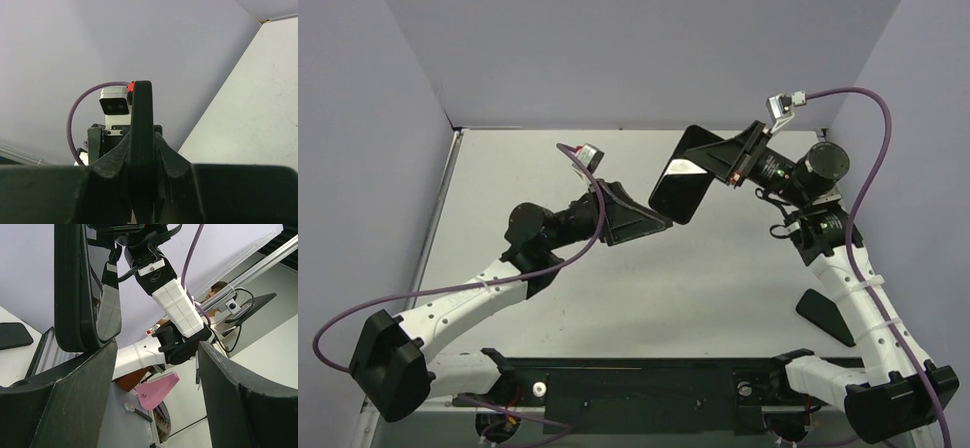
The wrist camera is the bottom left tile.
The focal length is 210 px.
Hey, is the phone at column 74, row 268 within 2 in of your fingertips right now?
Nope

